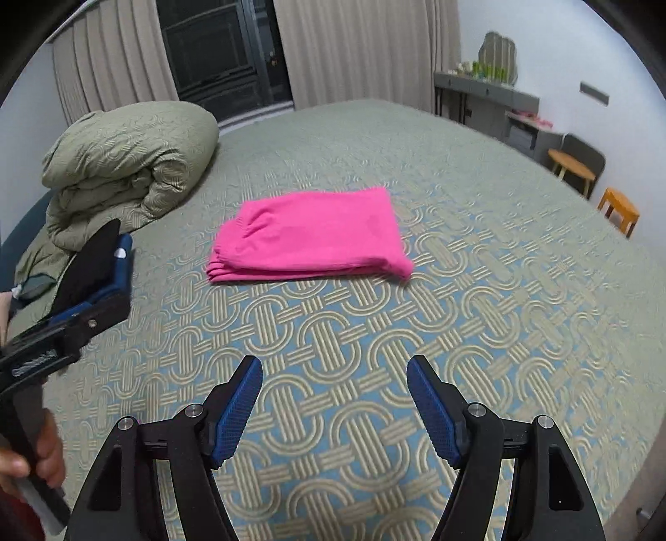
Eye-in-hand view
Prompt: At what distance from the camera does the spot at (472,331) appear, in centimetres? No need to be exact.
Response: 28 centimetres

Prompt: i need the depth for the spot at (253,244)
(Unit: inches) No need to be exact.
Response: 15 inches

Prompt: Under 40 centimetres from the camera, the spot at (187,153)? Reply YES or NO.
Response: NO

